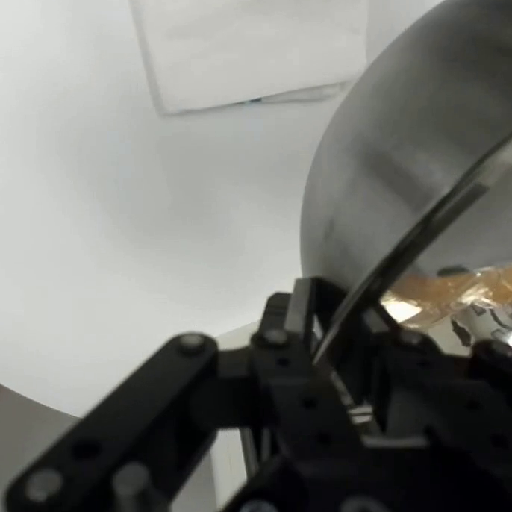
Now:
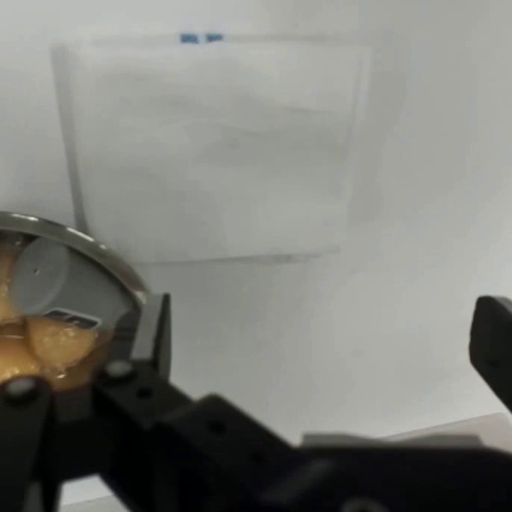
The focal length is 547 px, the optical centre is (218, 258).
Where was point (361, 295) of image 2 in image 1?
hidden
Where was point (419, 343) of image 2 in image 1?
hidden
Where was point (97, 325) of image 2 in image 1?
hidden
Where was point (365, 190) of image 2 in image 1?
[386, 9]
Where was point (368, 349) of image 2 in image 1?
hidden
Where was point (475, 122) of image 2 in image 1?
out of view
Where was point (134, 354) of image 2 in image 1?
on the gripper
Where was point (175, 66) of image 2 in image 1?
out of view
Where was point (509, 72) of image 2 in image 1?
out of view
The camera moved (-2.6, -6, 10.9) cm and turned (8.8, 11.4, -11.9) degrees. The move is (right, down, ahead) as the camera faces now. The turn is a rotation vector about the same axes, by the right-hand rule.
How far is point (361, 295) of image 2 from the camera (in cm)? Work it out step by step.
Same point in image 1: hidden, so can't triangulate
Depth ≈ 42.6 cm
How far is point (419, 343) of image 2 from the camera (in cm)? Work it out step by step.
Same point in image 1: hidden, so can't triangulate
Depth ≈ 46.4 cm
